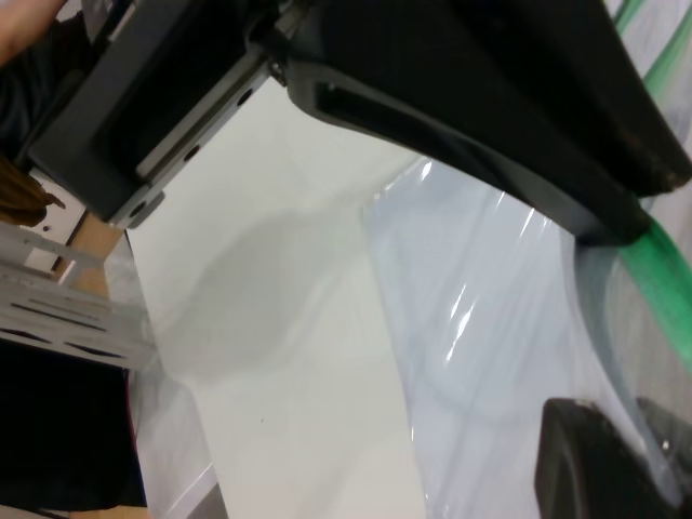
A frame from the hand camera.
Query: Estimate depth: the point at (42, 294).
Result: I'd estimate 1276 millimeters.
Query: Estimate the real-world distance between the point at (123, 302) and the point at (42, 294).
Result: About 230 millimeters.
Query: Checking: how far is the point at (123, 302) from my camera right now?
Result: Looks like 1487 millimeters.
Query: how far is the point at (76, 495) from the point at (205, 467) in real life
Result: Approximately 256 millimeters.
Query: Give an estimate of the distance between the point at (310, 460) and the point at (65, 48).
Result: Roughly 1853 millimeters in a straight line.
